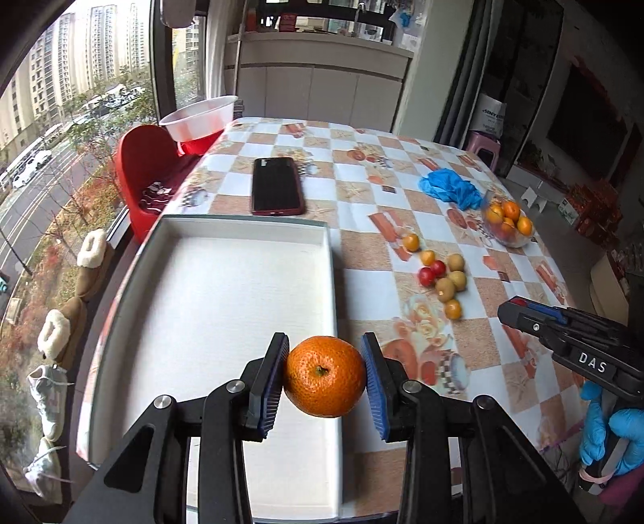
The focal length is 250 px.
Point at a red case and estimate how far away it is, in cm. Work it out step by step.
Pixel: (277, 186)
Endpoints: (251, 187), (302, 186)
Size in pixels = √((302 - 251)² + (187 - 186)²) = 51 px
Real size ≈ 7.9 cm
Distance from the camera = focal length × real size / size in pixels = 250 × 7.9 / 51 = 38.7 cm
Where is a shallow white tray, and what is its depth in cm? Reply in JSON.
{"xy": [226, 290], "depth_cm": 24.7}
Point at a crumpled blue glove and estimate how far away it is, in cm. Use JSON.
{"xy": [451, 188], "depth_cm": 40.5}
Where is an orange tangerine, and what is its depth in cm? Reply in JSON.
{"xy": [324, 376], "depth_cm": 9.0}
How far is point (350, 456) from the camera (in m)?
0.169
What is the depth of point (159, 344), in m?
0.198
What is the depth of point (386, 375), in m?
0.082
